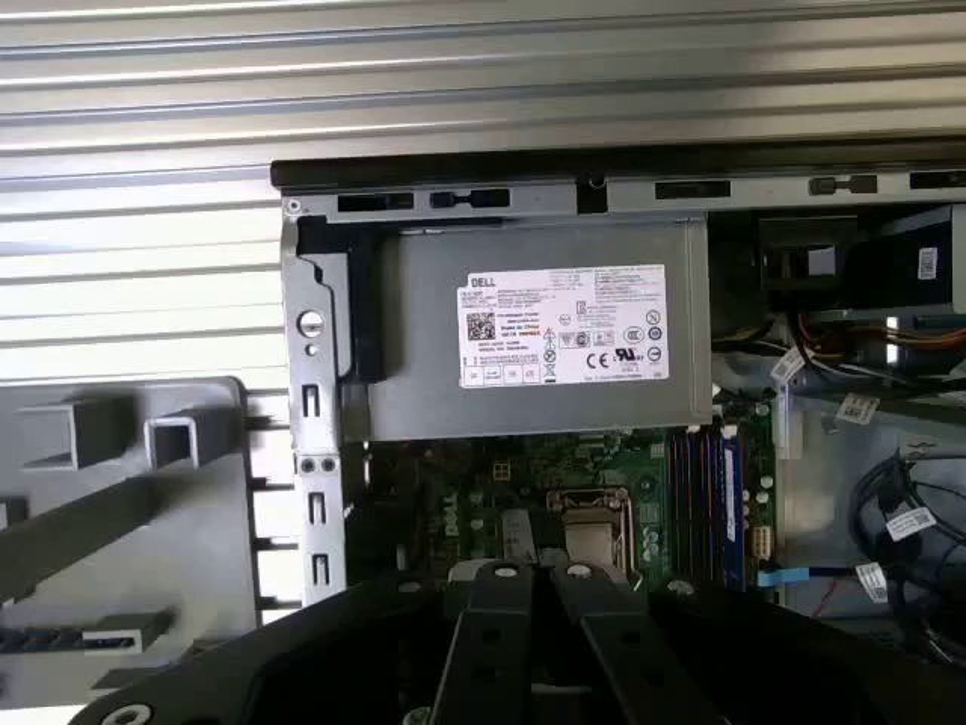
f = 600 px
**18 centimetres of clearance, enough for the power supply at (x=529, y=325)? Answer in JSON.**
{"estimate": true}

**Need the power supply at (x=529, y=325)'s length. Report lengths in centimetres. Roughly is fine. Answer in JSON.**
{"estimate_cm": 12}

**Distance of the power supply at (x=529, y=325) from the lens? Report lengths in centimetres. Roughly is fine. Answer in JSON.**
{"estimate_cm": 22}

